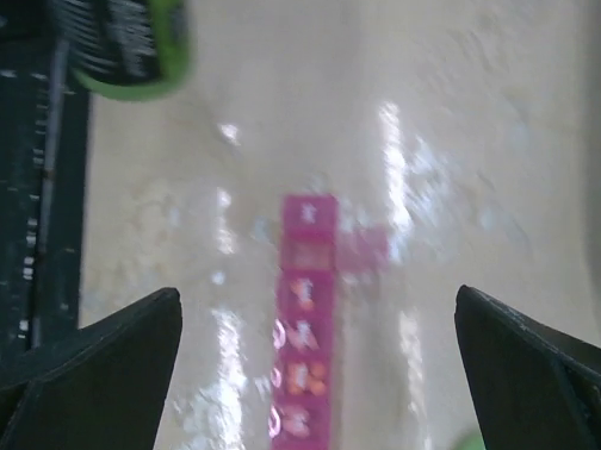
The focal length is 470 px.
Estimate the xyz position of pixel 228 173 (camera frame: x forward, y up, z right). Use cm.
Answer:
(37.6, 4.1, -5.7)

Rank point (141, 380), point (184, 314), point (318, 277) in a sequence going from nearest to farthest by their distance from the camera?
point (141, 380), point (318, 277), point (184, 314)

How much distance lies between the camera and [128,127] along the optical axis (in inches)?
15.67

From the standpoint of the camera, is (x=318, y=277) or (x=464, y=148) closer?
(x=318, y=277)

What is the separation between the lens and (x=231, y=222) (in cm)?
36.5

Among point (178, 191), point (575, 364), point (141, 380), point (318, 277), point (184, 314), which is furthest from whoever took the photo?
point (178, 191)

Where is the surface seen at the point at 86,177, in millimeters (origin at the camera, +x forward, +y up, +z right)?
(390, 38, -174)

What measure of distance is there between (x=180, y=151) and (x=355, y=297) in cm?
18.3

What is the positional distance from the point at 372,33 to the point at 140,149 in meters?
0.21

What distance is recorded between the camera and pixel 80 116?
16.00 inches

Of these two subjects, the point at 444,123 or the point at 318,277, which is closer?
the point at 318,277

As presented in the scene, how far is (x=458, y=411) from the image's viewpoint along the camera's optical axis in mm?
309

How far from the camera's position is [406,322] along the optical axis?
0.33m

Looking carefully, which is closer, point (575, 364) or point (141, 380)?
point (575, 364)

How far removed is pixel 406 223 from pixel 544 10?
21.9cm

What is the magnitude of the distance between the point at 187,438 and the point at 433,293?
202 mm

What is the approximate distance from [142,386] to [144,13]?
0.12 m

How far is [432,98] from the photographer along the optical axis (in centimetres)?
37.3

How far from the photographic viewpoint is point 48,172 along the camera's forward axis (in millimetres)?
395

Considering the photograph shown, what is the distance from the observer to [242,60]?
1.321ft

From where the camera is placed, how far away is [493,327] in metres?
0.12

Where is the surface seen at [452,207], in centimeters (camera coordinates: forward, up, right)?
(34.7, 1.3, 11.4)

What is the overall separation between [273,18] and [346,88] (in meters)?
0.09
